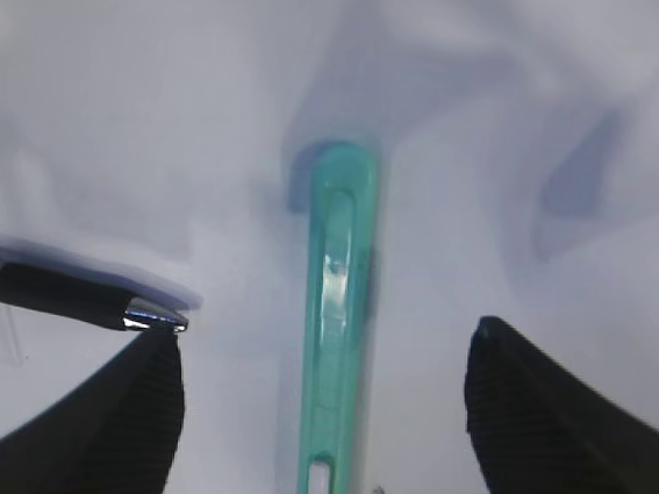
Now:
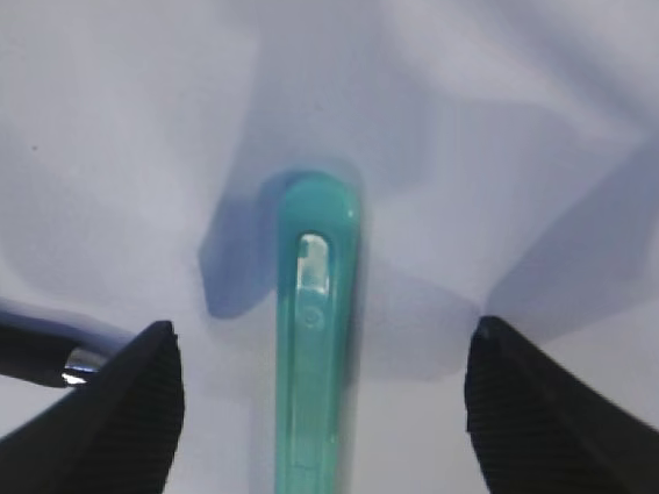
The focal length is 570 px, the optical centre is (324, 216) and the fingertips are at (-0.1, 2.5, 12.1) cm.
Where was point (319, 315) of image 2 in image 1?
[343, 267]
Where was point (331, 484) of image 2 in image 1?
[351, 423]
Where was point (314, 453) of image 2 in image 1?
[335, 396]
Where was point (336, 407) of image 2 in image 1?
[356, 349]
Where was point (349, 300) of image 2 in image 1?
[369, 248]
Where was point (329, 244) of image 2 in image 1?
[353, 202]
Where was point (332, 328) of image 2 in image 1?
[355, 275]
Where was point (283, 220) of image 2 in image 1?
[315, 184]
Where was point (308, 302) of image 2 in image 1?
[334, 254]
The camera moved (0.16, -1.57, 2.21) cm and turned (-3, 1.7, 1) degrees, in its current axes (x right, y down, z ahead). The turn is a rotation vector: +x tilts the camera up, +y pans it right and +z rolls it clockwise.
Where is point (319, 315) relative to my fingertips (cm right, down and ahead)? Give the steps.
Match in image 1: (343, 267)
Lens distortion: small
With the camera's turn undone = (343, 267) rotated by (3, -1.7, -1) degrees = (327, 237)
Shift in y = 237 - 315 = -78 px
Pixels from centre = 237 - 216 = 21 px
Depth = (focal length · move down - pixels from centre · move ahead) / shift = (570 · (-1.57) - 21 · 2.21) / (-78) = (-894.9 - 46.41) / (-78) = -941.31 / (-78) = 12.1 cm
Right of the camera = (x - centre x) · depth / focal length = (319 - 324) · 12.1 / 570 = -0.1 cm
Down from the camera = (y - centre y) · depth / focal length = (315 - 216) · 12.1 / 570 = 2.1 cm
From the fingertips = (right, down, depth) - fingertips = (-0.1, 2.1, 12.1) - (-0.1, 2.5, 12.1) = (0.0, -0.4, 0.0) cm
Between the fingers? yes
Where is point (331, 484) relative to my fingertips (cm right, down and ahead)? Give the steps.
Match in image 1: (351, 423)
Lens distortion: small
With the camera's turn undone = (351, 423) rotated by (3, -1.7, -1) degrees = (337, 389)
Shift in y = 389 - 484 = -95 px
Pixels from centre = 389 - 216 = 173 px
Depth = (focal length · move down - pixels from centre · move ahead) / shift = (570 · (-1.57) - 173 · 2.21) / (-95) = (-894.9 - 382.33) / (-95) = -1277.23 / (-95) = 13.4 cm
Right of the camera = (x - centre x) · depth / focal length = (331 - 324) · 13.4 / 570 = 0.2 cm
Down from the camera = (y - centre y) · depth / focal length = (484 - 216) · 13.4 / 570 = 6.3 cm
From the fingertips = (right, down, depth) - fingertips = (0.2, 6.3, 13.4) - (-0.1, 2.5, 12.1) = (0.3, 3.8, 1.3) cm
Between the fingers? no
